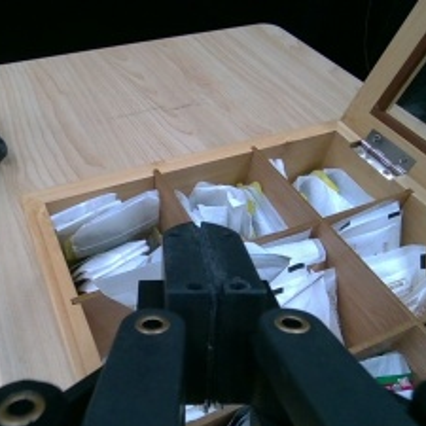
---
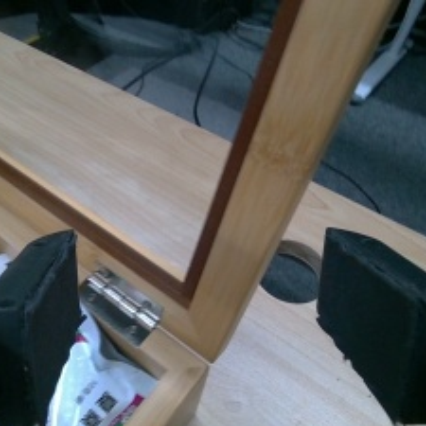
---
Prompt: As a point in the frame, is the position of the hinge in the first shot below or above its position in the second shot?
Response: above

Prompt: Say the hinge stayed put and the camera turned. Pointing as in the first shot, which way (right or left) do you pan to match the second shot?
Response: right

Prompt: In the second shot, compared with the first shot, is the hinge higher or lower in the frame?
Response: lower

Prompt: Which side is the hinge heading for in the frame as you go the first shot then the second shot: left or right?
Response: left

